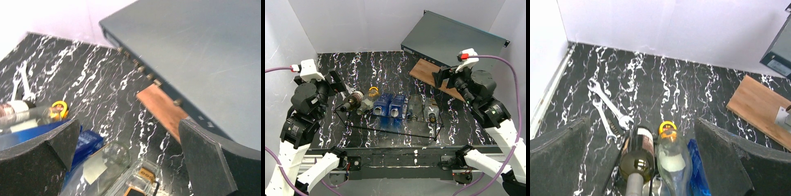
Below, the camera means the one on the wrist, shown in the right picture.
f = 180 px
The straight-line distance between the gripper tips and the wine bottle at (x=638, y=157) is 227 millimeters.
